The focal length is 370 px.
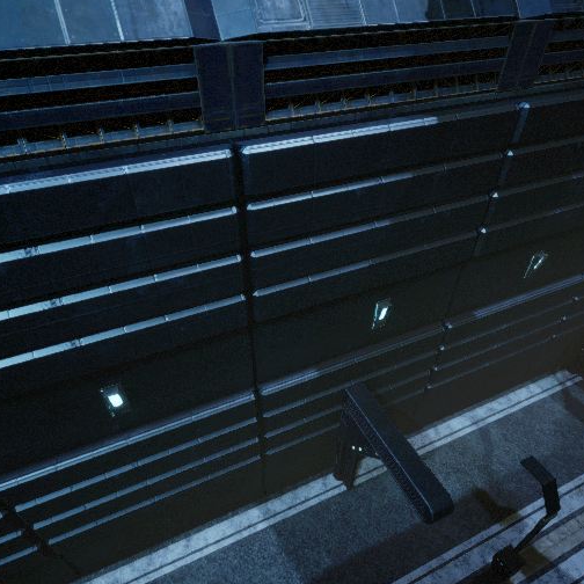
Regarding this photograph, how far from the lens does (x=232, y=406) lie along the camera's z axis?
9.08 m

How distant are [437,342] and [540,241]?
160 inches

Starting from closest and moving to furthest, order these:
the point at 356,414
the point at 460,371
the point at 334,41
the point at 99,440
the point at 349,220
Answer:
1. the point at 334,41
2. the point at 349,220
3. the point at 99,440
4. the point at 356,414
5. the point at 460,371

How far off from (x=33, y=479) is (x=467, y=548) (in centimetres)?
1245

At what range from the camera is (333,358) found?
10.3m

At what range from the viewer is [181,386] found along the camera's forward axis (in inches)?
324

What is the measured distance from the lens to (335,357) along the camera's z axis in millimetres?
10100

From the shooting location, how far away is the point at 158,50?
15.8 feet

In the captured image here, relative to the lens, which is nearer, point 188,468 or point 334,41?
point 334,41

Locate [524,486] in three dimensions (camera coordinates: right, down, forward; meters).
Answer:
(8.02, 6.75, 13.63)

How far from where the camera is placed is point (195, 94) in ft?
17.4

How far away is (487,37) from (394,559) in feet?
45.0

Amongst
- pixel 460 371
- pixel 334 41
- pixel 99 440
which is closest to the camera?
pixel 334 41

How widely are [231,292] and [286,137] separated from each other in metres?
2.96

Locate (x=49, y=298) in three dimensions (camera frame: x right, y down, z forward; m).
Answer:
(-3.94, 0.10, 5.73)

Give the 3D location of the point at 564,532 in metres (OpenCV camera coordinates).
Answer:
(8.57, 7.60, 12.49)

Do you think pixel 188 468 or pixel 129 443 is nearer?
pixel 129 443

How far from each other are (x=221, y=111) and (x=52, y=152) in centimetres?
254

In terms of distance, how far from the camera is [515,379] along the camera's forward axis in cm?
1650

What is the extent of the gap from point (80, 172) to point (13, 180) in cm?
85

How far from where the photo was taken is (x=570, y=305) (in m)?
14.2

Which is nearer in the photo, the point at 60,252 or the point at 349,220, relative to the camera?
the point at 60,252

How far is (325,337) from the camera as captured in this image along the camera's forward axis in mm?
9442
